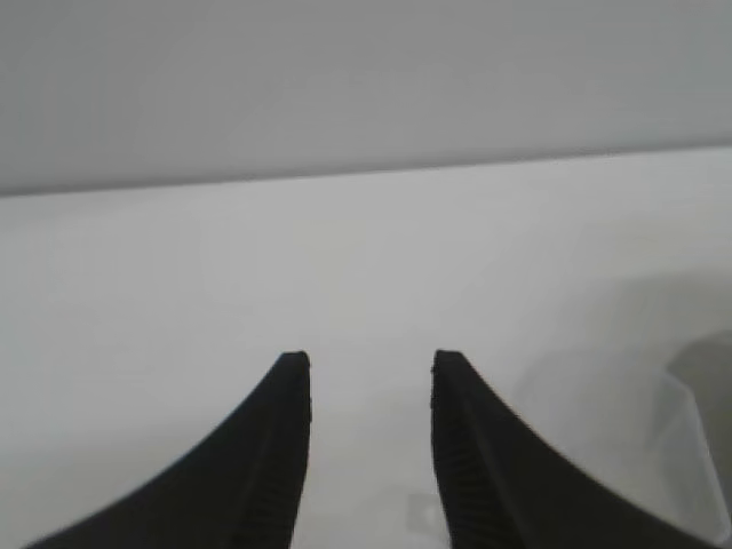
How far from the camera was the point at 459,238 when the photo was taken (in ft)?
1.333

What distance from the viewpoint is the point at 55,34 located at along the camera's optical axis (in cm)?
34.2

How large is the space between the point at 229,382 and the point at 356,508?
0.092 metres

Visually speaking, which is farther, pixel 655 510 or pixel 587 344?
pixel 587 344

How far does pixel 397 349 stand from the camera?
0.326 metres

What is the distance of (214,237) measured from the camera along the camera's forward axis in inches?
15.38

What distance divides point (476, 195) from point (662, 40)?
0.605 feet

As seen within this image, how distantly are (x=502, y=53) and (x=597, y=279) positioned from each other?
6.90 inches

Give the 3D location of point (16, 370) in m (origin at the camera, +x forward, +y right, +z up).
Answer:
(0.300, -0.179, -0.056)

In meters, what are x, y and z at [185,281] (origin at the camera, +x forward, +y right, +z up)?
(0.358, -0.113, -0.014)

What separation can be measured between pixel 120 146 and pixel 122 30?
78 mm

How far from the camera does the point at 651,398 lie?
0.309 m

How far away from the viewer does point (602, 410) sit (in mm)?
302

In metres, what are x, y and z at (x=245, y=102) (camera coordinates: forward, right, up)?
(0.399, -0.086, 0.106)

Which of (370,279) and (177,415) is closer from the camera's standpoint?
(177,415)

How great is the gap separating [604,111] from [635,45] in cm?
5.3

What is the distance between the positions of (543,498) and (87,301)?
326 mm

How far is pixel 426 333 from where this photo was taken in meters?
0.337

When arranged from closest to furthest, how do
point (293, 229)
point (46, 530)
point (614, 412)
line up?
point (46, 530) < point (614, 412) < point (293, 229)

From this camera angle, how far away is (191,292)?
0.352m

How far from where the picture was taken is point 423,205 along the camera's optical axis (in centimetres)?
43.4

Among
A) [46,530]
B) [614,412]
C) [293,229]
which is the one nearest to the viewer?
[46,530]
